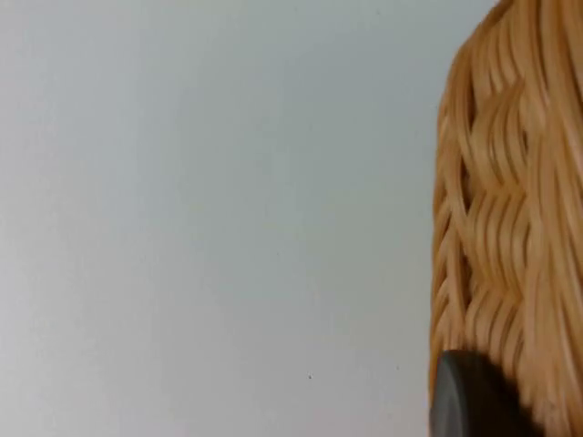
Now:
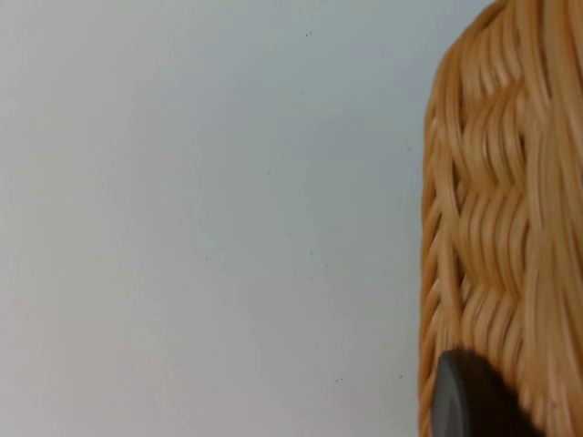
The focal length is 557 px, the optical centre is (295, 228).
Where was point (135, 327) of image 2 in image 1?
[241, 204]
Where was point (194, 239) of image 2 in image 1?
[293, 105]
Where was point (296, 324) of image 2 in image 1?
[417, 189]
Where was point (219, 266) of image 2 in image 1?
[323, 132]
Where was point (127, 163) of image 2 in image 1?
[212, 28]
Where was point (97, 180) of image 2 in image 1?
[185, 52]
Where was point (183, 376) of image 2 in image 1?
[296, 251]
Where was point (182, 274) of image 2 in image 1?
[284, 145]
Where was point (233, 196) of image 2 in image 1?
[333, 49]
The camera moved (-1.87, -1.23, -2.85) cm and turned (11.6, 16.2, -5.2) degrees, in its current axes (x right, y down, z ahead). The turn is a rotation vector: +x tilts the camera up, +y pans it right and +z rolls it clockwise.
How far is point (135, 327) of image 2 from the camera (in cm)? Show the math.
Match in image 1: (241, 204)
Lens distortion: small
With the camera's turn undone = (241, 204) rotated by (-11.6, -16.2, 5.2) degrees = (68, 308)
Shift in x = 68 − 135 = -67 px
Pixels from centre = 68 − 295 = -227 px
Depth = (focal length × move right − pixels from centre × move ahead) ÷ shift = (557 × (-1.87) − (-227) × (-2.85)) ÷ (-67) = (-1041.59 − 646.95) ÷ (-67) = -1688.54 ÷ (-67) = 25.2 cm
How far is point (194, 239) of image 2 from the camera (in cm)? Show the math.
Match in image 1: (293, 105)
Lens distortion: small
With the camera's turn undone = (293, 105) rotated by (-11.6, -16.2, 5.2) degrees = (139, 211)
Shift in x = 139 − 194 = -55 px
Pixels from centre = 139 − 295 = -156 px
Depth = (focal length × move right − pixels from centre × move ahead) ÷ shift = (557 × (-1.87) − (-156) × (-2.85)) ÷ (-55) = (-1041.59 − 444.6) ÷ (-55) = -1486.19 ÷ (-55) = 27.0 cm
